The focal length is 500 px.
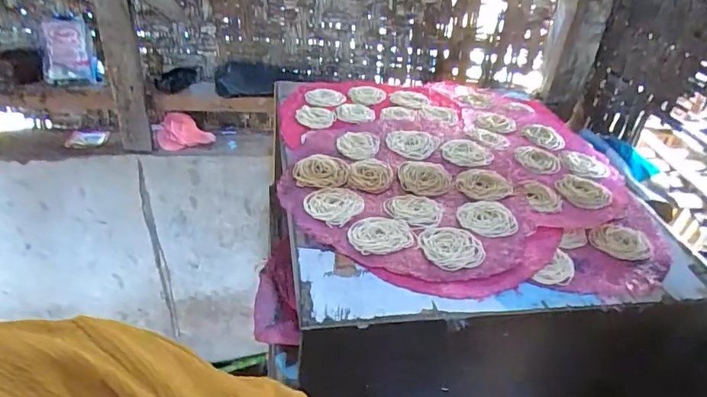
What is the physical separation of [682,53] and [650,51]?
0.233ft

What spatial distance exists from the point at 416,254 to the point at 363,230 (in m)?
0.072

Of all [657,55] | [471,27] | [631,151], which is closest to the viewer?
[657,55]

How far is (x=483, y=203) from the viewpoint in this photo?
679 millimetres

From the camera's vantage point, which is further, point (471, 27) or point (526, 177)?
point (471, 27)

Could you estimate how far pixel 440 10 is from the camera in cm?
121.8

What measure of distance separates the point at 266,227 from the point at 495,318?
2.666ft

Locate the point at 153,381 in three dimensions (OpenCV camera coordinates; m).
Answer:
(-0.097, 0.089, 0.241)

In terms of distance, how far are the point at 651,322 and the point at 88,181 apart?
1.117m

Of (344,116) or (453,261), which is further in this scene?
(344,116)

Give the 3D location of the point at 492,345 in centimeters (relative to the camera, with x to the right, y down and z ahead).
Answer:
(16.1, 17.0, 57.5)

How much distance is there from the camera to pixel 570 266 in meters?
0.602

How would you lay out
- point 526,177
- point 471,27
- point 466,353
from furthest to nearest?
point 471,27 → point 526,177 → point 466,353

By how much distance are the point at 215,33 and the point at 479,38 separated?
25.09 inches

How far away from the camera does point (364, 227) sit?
617 mm

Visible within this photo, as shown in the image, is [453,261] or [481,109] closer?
[453,261]

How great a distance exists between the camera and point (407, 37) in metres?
1.215

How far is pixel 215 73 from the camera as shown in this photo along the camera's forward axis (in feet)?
3.905

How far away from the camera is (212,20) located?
3.688 ft

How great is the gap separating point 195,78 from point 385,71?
1.526ft

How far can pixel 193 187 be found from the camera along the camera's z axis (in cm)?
118.3

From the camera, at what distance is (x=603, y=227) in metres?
0.674

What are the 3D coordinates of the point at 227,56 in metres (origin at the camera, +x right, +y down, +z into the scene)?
(-0.297, -0.335, 1.168)
